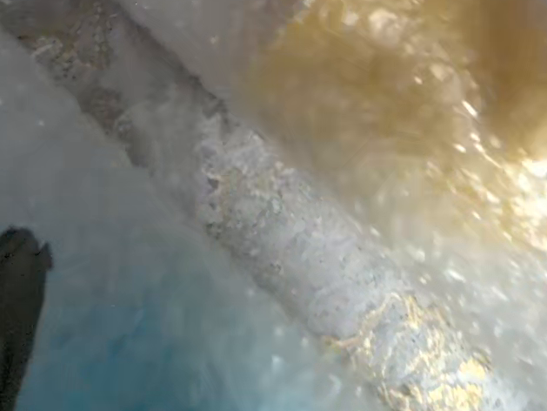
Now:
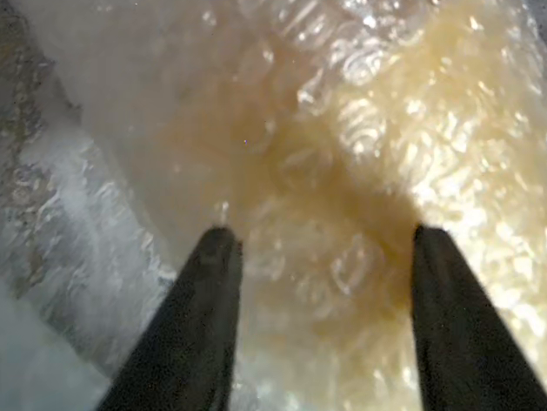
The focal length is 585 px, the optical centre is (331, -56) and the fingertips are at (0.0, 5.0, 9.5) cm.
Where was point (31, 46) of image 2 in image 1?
out of view
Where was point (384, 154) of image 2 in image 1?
[365, 29]
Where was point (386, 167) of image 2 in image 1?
[369, 37]
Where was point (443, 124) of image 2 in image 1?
[403, 0]
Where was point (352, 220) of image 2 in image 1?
[357, 81]
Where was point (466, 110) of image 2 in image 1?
out of view
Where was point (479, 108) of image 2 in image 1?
out of view
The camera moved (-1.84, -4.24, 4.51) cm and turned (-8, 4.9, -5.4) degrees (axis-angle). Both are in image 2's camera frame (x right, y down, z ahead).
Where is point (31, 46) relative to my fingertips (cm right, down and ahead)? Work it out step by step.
Match in image 1: out of view, so can't triangulate
Depth by eye ≈ 15.1 cm
Right of the camera = (x - centre x) · depth / focal length = (31 - 331) · 15.1 / 585 = -7.7 cm
Down from the camera = (y - centre y) · depth / focal length = (46 - (-56)) · 15.1 / 585 = 2.6 cm
From the fingertips = (right, down, depth) - fingertips = (-7.7, 2.6, 15.1) - (0.0, 5.0, 9.5) = (-7.7, -2.4, 5.6) cm
Between the fingers? no
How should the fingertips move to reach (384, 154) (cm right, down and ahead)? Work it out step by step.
Match in image 1: (365, 29)
Lens distortion: small
Without the rotation = (365, 29) rotated by (8, -4.9, 5.4) degrees = (311, -53)
Disparity in y = -53 - 154 = -207 px
Pixels from centre = -53 - (-56) = 3 px
Depth = (focal length · move down - pixels from centre · move ahead) / disparity = (585 · (-4.24) - 3 · 4.51) / (-207) = (-2480.4 - 13.53) / (-207) = -2493.93 / (-207) = 12.0 cm
Right of the camera ≈ 1.1 cm
Down from the camera ≈ 4.0 cm
From the fingertips = (right, down, depth) - fingertips = (1.1, 4.0, 12.0) - (0.0, 5.0, 9.5) = (1.1, -1.0, 2.5) cm
Between the fingers? no
